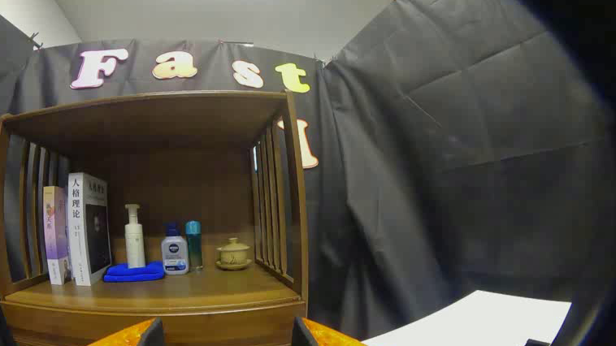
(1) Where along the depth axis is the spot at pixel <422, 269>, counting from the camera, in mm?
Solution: It's about 858mm away.
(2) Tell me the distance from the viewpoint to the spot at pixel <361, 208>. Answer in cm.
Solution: 116.2cm, roughly.
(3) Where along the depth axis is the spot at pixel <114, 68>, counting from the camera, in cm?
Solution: The camera is 107.2cm from the spot at pixel <114, 68>.
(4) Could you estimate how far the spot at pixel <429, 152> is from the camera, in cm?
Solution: 96.1cm or so.
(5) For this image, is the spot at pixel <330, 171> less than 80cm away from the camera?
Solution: nope
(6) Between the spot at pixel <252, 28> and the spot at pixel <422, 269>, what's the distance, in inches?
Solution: They're about 78.7in apart.
